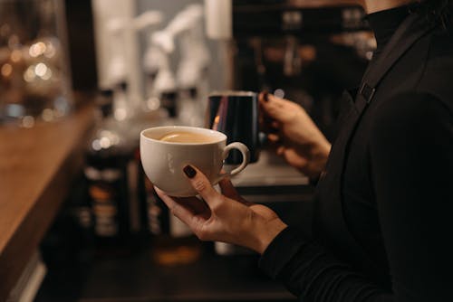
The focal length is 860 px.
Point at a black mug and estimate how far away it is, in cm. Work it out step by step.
Position in the image: (236, 120)
Opposite edges: (225, 91), (252, 162)
Span in the image = sqrt((252 - 225)^2 + (162 - 91)^2) = 76 px
True span: about 10.6 cm
Distance from the camera = focal length * true span / span in the image = 860 * 10.6 / 76 = 119.9 cm
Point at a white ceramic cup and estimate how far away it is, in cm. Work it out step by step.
Position in the image: (184, 155)
Opposite edges: (141, 159), (249, 156)
Span in the image = sqrt((249 - 141)^2 + (159 - 156)^2) = 108 px
True span: about 12.5 cm
Distance from the camera = focal length * true span / span in the image = 860 * 12.5 / 108 = 99.5 cm
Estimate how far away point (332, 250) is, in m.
1.04
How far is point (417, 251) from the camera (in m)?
0.88
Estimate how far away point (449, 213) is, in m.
0.87
